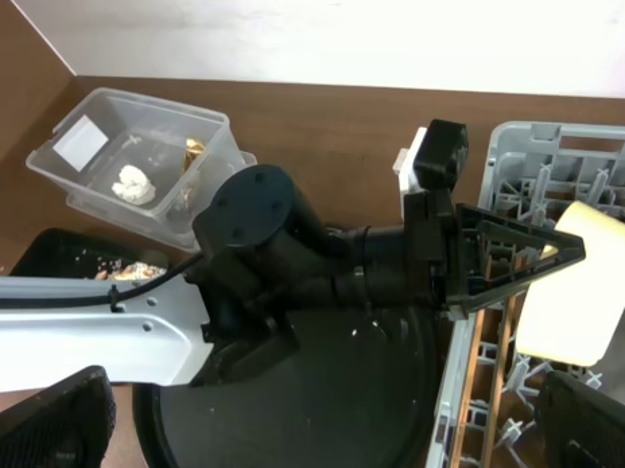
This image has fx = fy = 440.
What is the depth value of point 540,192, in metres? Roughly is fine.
around 0.50 m

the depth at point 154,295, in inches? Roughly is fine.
around 11 in

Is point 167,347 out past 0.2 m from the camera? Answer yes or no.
yes

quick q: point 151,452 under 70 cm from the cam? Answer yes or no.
yes

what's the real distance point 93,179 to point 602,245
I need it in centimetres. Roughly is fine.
around 78 cm

